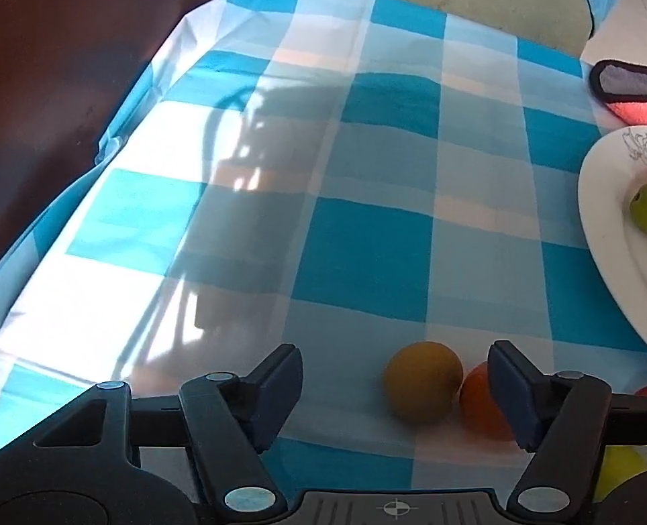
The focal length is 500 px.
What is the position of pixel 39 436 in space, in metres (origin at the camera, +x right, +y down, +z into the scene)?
(-0.050, 0.030, 0.074)

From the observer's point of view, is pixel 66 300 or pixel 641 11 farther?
pixel 641 11

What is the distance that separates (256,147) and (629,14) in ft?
4.56

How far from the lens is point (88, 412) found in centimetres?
8.5

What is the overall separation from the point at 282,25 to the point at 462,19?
13.5 centimetres

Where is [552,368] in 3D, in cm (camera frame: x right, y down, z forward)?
(9.4, 4.6, 19.1)

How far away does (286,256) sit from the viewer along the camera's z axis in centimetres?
21.8

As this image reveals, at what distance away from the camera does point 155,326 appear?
0.20m

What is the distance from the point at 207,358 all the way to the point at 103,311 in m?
0.05

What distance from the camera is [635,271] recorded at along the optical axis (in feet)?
0.69

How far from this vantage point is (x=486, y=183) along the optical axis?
0.25m

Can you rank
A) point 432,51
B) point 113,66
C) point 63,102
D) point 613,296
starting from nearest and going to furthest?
point 613,296 → point 63,102 → point 113,66 → point 432,51

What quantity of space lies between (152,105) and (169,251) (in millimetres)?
112

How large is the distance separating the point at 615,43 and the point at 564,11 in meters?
0.92

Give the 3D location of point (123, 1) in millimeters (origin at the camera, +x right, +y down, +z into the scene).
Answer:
(-117, -141, 238)

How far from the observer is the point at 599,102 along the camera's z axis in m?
0.31

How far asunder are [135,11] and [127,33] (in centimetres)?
1.5

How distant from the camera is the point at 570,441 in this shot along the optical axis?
72mm

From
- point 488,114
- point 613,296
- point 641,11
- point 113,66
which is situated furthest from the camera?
point 641,11

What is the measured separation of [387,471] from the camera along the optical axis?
6.63 inches

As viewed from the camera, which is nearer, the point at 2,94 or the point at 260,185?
the point at 2,94

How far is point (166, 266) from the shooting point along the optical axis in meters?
0.21

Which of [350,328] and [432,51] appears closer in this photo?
[350,328]
